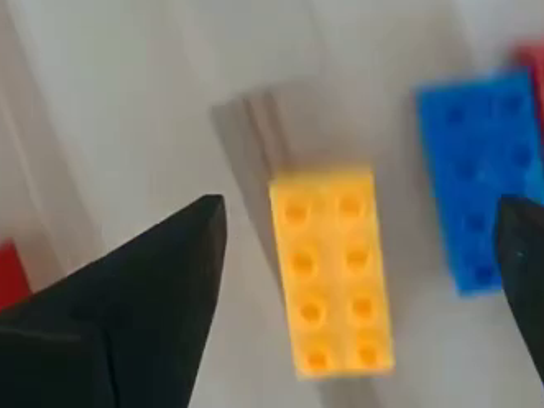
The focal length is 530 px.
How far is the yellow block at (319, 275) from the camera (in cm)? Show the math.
Physical span ≈ 3.0 cm
Edges: (283, 280), (381, 268)
Span in the image = sqrt((381 - 283)^2 + (280 - 268)^2) = 99 px
Distance from the camera = focal length * physical span / span in the image = 530 * 3.0 / 99 = 16.1 cm
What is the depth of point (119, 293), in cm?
6.5
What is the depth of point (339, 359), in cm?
16.1
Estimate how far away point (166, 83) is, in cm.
17.4
